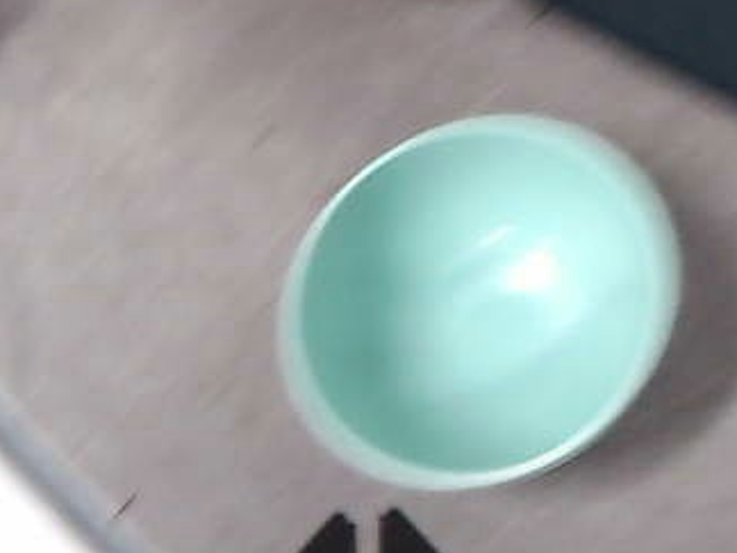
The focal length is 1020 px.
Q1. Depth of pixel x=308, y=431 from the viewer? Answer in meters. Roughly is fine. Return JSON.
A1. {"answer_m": 0.38}

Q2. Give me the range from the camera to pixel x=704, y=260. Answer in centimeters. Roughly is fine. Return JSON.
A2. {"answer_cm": 35}

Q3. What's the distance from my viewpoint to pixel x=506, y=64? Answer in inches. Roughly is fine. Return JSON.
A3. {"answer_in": 16}

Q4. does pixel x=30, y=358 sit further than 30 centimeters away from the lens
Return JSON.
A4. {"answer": true}

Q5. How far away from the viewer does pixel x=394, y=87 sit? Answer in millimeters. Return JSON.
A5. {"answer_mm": 423}

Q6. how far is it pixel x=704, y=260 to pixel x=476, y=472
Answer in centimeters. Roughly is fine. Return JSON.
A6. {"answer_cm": 11}

